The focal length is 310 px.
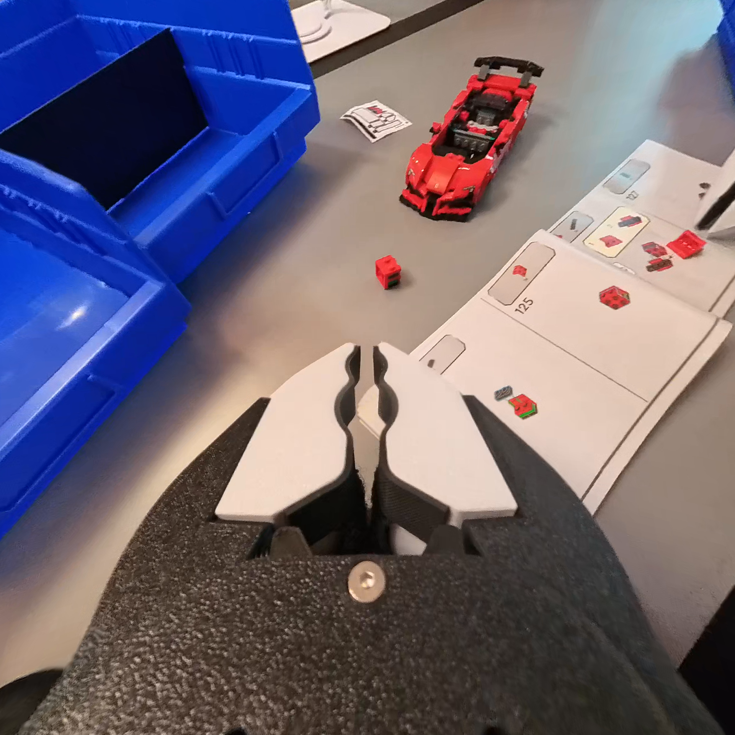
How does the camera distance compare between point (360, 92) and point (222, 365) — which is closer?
point (222, 365)

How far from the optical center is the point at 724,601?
14.2 cm

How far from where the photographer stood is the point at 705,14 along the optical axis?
38.9cm

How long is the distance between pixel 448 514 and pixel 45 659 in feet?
0.73

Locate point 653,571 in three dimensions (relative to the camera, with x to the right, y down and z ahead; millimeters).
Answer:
(138, 99, 149)

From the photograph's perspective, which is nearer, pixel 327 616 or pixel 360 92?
pixel 327 616

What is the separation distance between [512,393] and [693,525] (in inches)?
4.13

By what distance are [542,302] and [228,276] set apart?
0.24m

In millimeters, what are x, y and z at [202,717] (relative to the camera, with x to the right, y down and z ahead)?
(-20, 43, 38)

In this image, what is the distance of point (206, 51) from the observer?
276 mm

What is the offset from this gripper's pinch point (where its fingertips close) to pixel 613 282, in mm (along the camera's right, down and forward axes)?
(162, -48, 59)

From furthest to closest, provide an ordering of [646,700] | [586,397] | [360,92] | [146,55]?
[360,92] → [146,55] → [586,397] → [646,700]

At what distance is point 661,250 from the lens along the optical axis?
232 mm

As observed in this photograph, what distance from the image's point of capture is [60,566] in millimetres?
168

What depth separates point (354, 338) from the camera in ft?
0.72

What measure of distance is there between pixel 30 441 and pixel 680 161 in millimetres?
509

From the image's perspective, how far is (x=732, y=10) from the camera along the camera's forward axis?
12.74 inches

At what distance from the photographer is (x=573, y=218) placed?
0.25 meters

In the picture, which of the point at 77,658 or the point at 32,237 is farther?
the point at 32,237

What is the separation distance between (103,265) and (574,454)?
1.039 ft

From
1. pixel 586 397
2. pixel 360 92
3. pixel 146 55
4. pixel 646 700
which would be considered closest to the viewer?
pixel 646 700

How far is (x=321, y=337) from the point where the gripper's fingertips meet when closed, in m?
0.09

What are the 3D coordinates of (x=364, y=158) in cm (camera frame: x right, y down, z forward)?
(-0.3, -21.1, 31.0)

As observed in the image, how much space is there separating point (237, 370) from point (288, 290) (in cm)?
7.4

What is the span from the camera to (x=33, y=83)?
30.5cm

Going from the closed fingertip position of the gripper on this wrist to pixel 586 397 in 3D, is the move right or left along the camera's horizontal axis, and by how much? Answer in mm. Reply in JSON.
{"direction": "right", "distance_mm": 131}

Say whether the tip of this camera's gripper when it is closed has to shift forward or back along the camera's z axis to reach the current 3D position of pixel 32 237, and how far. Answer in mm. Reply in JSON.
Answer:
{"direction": "forward", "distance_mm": 102}
